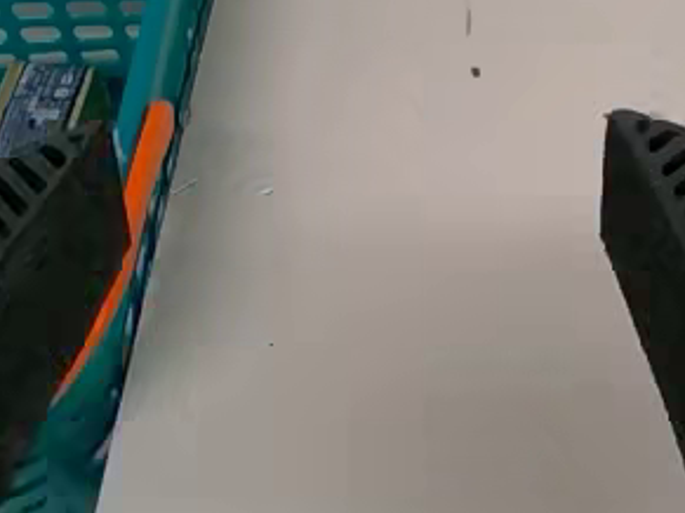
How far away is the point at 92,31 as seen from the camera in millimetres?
594

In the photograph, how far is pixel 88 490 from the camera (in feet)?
1.10

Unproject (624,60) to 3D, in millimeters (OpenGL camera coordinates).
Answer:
(132, 91, -412)

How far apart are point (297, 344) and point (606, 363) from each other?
11.1 centimetres

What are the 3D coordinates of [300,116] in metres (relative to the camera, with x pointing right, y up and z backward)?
(-0.018, 0.062, -0.405)

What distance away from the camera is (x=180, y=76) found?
0.39 meters

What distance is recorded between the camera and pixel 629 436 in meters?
0.31

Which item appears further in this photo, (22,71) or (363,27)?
(22,71)

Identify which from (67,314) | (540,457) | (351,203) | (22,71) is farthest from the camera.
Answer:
(22,71)

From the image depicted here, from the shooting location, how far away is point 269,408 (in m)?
0.33

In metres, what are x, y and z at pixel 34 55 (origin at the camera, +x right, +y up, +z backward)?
(-0.202, 0.133, -0.609)

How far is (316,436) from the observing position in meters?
0.32

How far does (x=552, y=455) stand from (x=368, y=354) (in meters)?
0.07

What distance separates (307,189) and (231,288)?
5.3 centimetres

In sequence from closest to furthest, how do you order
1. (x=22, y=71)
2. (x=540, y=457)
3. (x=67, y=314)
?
(x=67, y=314)
(x=540, y=457)
(x=22, y=71)

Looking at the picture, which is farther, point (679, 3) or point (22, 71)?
point (22, 71)

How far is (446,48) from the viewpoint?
423 millimetres

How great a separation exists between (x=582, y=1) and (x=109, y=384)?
282 millimetres

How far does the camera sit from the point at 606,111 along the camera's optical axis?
1.294 feet

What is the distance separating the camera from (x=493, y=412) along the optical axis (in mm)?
321

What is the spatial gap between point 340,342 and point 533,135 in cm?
12.7

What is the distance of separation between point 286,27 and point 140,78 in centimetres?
12.5

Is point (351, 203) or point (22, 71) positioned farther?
point (22, 71)
